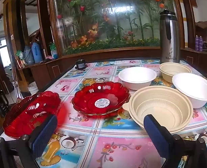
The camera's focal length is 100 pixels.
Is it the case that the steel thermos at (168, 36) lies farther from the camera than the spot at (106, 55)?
no
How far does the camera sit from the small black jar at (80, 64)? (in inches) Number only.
23.8
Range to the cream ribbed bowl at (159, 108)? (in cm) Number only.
23.2
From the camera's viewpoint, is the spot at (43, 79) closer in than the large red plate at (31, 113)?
no
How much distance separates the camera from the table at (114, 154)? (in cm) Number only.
15.1
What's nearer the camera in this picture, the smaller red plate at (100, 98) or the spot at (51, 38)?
smaller red plate at (100, 98)
